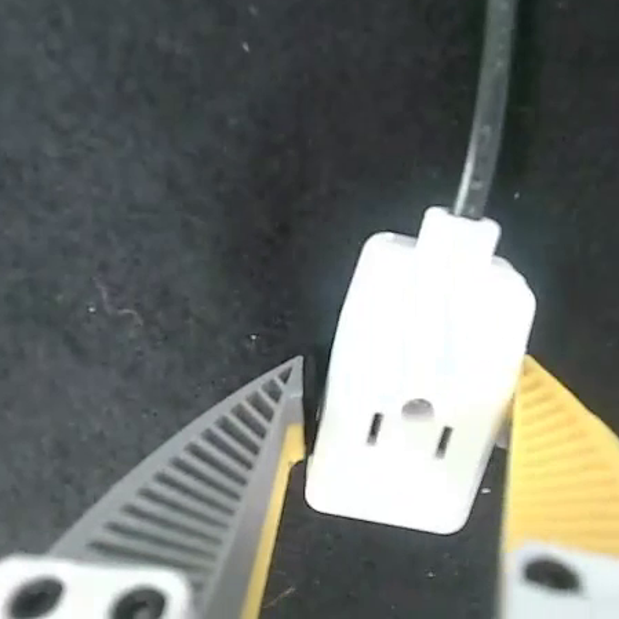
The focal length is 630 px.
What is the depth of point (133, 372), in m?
0.12
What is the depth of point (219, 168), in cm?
10.7
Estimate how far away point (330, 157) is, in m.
0.11
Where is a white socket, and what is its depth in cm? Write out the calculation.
Position in the image: (434, 316)
Endpoints: (385, 522), (515, 2)
Size in the image = √((515 - 385)² + (522 - 2)²) = 536 px
Actual size ≈ 8.9 cm
Depth = focal length × actual size / size in the image = 630 × 8.9 / 536 = 10.5 cm
